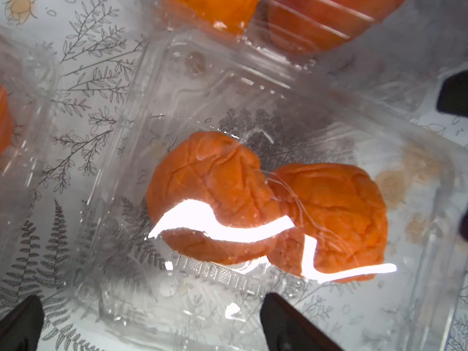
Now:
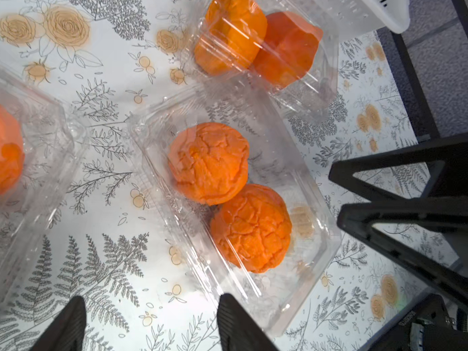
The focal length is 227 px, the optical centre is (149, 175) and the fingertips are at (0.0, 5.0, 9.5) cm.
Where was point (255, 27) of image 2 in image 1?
out of view
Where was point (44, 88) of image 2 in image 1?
[29, 28]
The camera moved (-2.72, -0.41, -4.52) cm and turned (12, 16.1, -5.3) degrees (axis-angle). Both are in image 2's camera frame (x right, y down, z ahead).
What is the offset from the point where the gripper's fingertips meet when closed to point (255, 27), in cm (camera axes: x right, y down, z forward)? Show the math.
Same point in image 1: out of view, so can't triangulate
Depth ≈ 21.6 cm
Right of the camera ≈ 10.1 cm
Down from the camera ≈ -13.2 cm
Offset = (right, down, depth) - fingertips = (10.1, -13.2, 21.6) - (0.0, 5.0, 9.5) = (10.1, -18.2, 12.1) cm
Between the fingers? no
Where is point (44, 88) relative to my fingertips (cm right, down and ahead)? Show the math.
Same point in image 1: (29, 28)
Lens distortion: small
Without the rotation = (29, 28) rotated by (-12, -16.1, 5.3) degrees = (-32, 54)
Disparity in x = -32 - 44 = -76 px
Pixels from centre = -32 - 149 = -181 px
Depth = (focal length × move right - pixels from centre × move ahead) / disparity = (227 × (-2.72) - (-181) × (-4.52)) / (-76) = (-617.44 - 818.12) / (-76) = -1435.56 / (-76) = 18.9 cm
Right of the camera ≈ -8.7 cm
Down from the camera ≈ -6.8 cm
Offset = (right, down, depth) - fingertips = (-8.7, -6.8, 18.9) - (0.0, 5.0, 9.5) = (-8.7, -11.8, 9.4) cm
Between the fingers? no
